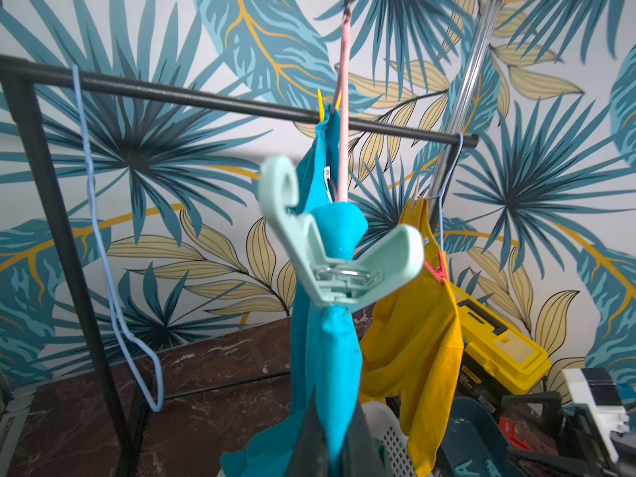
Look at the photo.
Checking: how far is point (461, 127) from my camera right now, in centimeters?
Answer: 86.5
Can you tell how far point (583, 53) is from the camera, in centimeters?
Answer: 58.2
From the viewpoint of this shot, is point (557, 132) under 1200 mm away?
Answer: yep
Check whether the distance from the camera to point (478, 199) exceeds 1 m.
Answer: nope
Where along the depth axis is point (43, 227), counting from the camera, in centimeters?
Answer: 53.6
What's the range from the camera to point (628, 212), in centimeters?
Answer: 53.9
